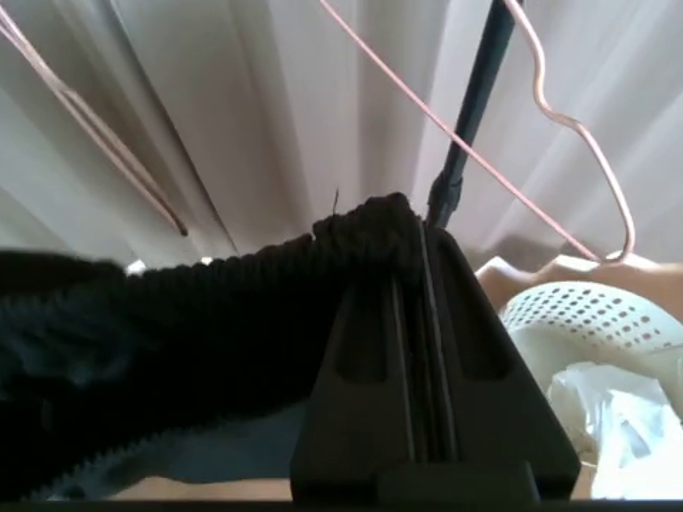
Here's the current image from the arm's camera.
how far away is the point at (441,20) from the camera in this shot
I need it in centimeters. 56.9 centimeters
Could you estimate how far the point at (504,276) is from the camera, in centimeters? 133.6 centimeters
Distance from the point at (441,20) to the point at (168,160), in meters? 0.511 meters
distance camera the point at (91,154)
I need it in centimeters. 84.2 centimeters
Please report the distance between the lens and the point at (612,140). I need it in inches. 31.3 inches
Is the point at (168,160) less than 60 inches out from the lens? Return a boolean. true
